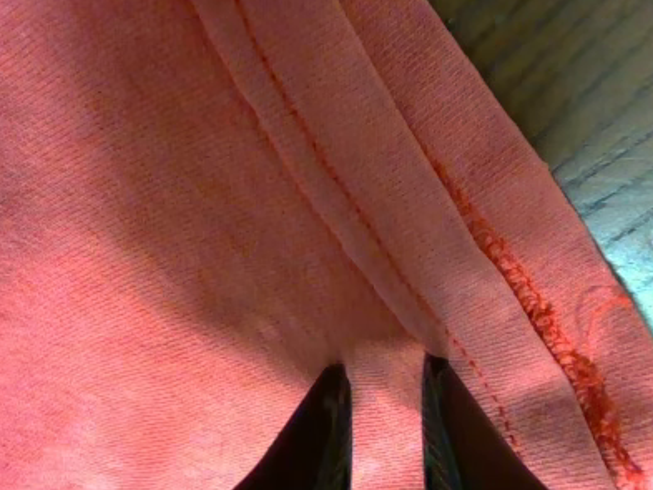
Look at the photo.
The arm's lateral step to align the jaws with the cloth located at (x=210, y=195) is 3 centimeters left.
